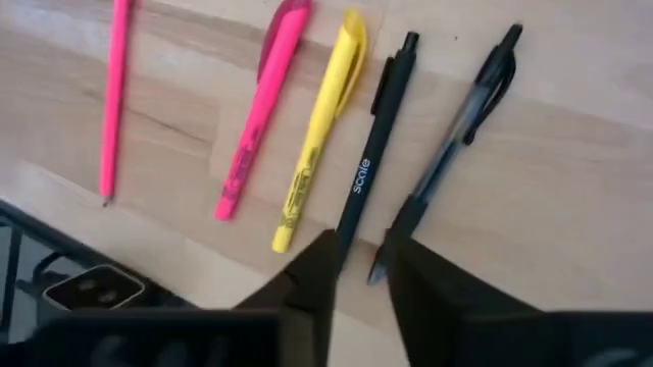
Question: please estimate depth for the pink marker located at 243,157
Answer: 7.5 inches

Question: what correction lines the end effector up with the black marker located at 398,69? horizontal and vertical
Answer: Right 0.9 inches, up 2.0 inches

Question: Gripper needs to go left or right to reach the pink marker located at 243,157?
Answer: Left

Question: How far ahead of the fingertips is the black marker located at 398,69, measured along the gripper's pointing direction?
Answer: 3.0 inches

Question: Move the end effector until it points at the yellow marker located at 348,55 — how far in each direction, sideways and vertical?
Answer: Left 0.0 inches, up 2.3 inches

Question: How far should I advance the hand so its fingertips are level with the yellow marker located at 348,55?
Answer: 3.2 inches

